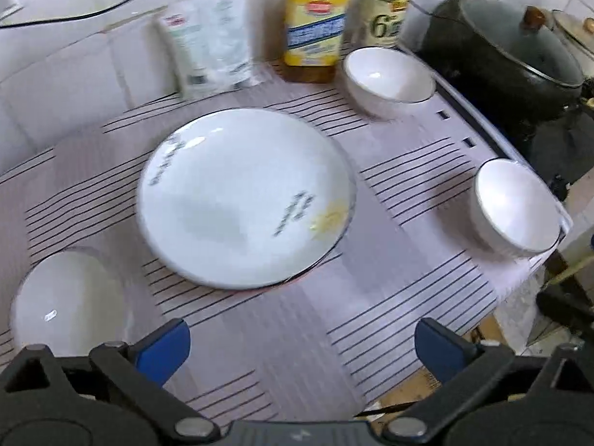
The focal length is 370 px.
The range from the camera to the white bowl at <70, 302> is 294 mm.
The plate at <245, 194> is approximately 203 mm in width.
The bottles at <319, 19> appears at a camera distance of 387 mm.
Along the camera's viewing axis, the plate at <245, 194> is 373 mm out.
